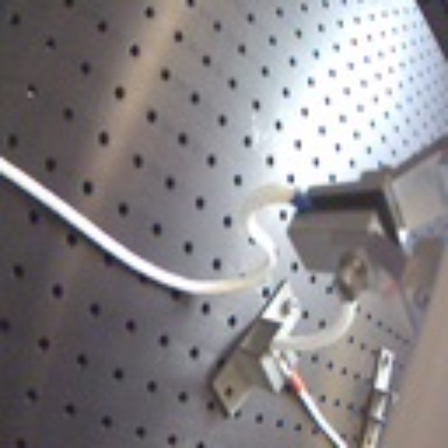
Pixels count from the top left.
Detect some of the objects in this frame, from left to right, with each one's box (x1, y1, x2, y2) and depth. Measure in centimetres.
1. white tube: [0, 158, 294, 294]; 20.7 cm
2. metal bracket: [214, 284, 301, 416]; 25.9 cm
3. metal bracket: [360, 346, 396, 448]; 37.8 cm

